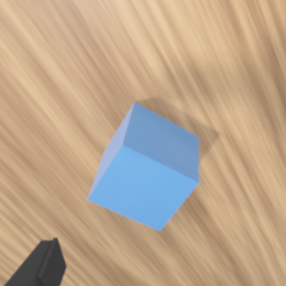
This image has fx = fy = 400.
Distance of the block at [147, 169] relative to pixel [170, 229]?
about 10.6 cm
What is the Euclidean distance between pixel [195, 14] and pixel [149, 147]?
about 7.7 cm
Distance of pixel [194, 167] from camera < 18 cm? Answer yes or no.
no
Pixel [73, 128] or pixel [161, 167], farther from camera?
pixel [73, 128]
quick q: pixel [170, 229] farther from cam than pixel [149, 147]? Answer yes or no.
yes
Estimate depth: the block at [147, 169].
about 22.0 cm
